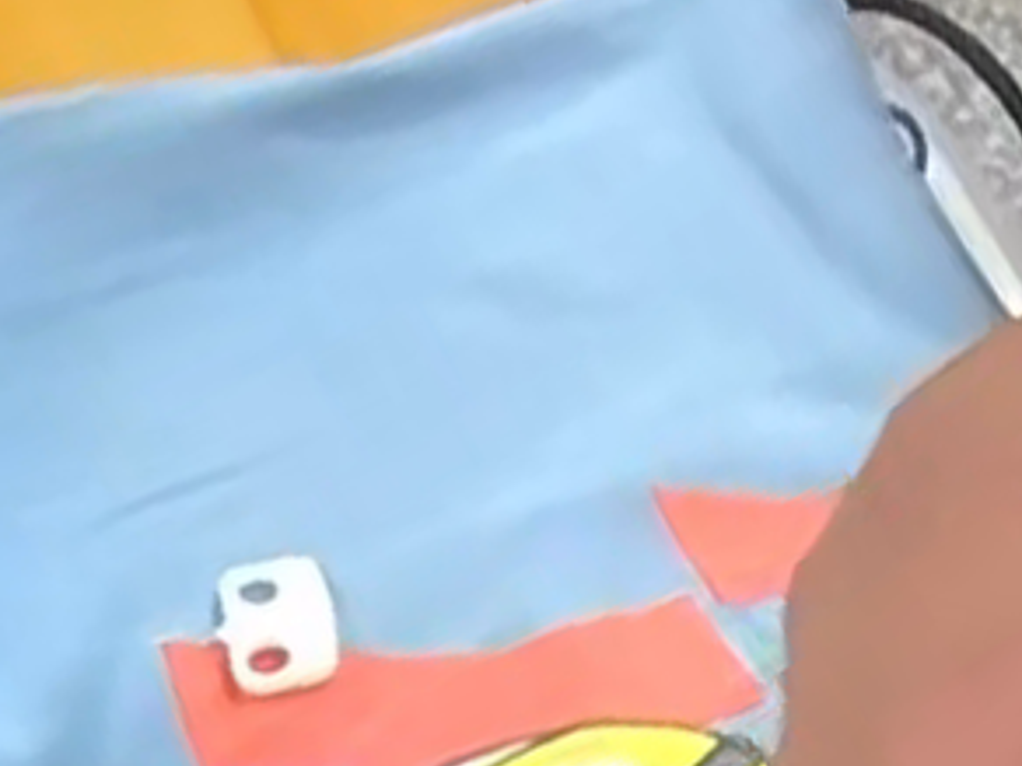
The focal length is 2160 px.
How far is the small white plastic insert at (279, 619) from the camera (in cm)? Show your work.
Opposite edges: (279, 557), (278, 698)
True span ≈ 1.6 cm
Span in pixels = √((279 − 278)² + (698 − 557)²) = 141 px
Distance = focal length × true span ÷ span in pixels = 2160 × 1.6 ÷ 141 = 24.5 cm
